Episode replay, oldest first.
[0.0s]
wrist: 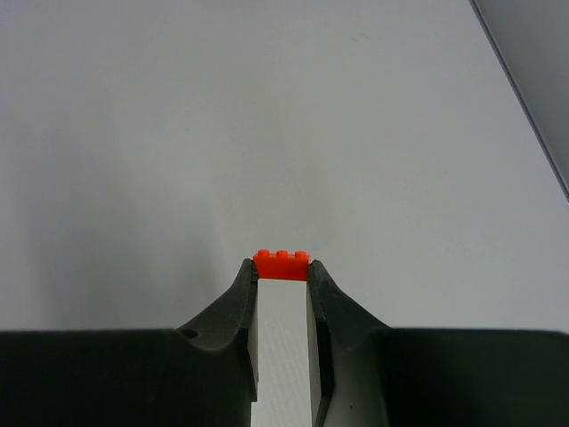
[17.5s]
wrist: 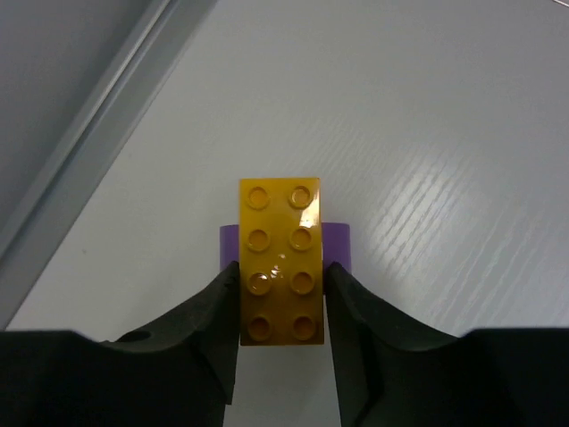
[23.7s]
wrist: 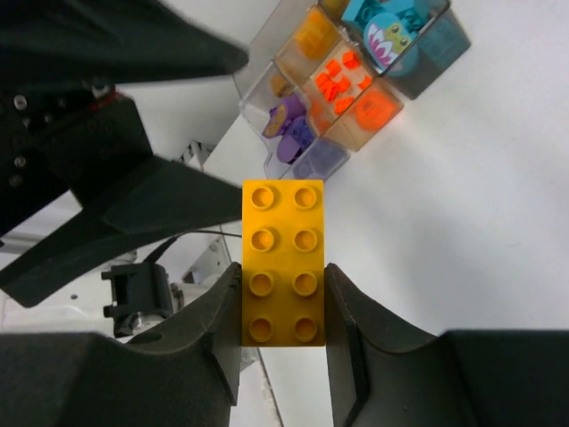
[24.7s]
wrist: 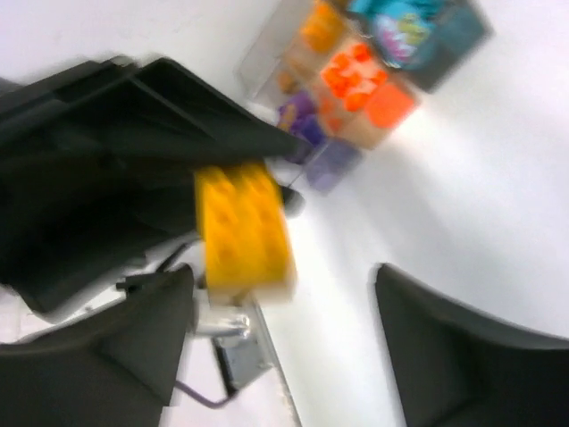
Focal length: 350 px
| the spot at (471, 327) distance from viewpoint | 7.7 centimeters |
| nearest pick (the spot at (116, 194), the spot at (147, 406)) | The spot at (147, 406) |
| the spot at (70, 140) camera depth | 11.7 centimeters |
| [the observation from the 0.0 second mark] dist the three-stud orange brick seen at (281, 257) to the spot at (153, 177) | 16.6 centimeters |
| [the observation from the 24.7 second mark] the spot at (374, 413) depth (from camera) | 33.4 centimeters |
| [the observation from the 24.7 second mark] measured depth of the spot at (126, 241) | 14.9 centimeters |
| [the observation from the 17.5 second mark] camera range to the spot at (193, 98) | 18.8 centimeters |
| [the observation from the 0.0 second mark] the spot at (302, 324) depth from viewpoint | 27.6 centimeters |
